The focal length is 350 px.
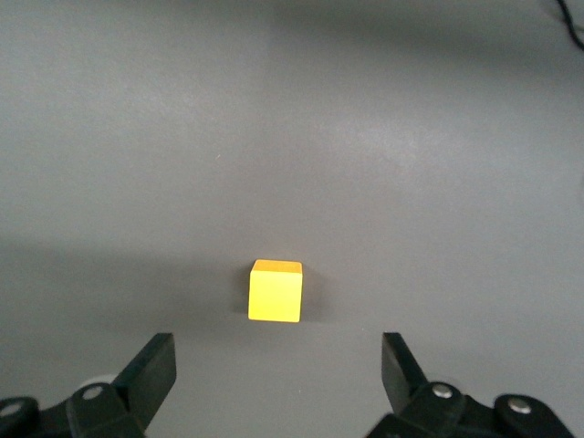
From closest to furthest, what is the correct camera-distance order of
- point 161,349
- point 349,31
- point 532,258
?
1. point 161,349
2. point 349,31
3. point 532,258

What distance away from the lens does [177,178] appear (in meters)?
0.377

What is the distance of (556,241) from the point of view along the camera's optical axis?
1.278 ft

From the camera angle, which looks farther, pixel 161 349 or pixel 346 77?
pixel 346 77

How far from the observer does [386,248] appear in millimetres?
388

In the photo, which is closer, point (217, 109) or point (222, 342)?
point (217, 109)

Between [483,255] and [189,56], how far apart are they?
1.257 feet

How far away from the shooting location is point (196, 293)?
389 millimetres

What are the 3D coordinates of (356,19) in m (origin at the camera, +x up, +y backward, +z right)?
(0.209, -0.364, 0.064)

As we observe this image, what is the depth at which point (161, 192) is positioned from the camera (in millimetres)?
378

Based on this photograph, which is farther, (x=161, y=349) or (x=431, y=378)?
(x=431, y=378)

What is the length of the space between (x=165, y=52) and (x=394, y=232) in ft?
1.011

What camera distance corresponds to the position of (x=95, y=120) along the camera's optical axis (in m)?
0.370

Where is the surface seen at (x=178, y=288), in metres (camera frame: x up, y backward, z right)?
(-0.075, -0.388, -0.128)

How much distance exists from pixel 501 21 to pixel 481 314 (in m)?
0.317

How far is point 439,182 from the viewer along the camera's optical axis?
381 millimetres

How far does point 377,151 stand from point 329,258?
0.127 m

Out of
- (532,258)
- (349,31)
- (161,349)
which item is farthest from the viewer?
(532,258)

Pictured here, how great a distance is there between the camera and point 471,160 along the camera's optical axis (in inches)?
14.95

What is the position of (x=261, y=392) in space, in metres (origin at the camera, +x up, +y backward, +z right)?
(-0.197, -0.401, -0.038)

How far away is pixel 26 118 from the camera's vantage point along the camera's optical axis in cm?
36.9

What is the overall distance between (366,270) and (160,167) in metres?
0.249

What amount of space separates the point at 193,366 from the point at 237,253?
0.459 ft
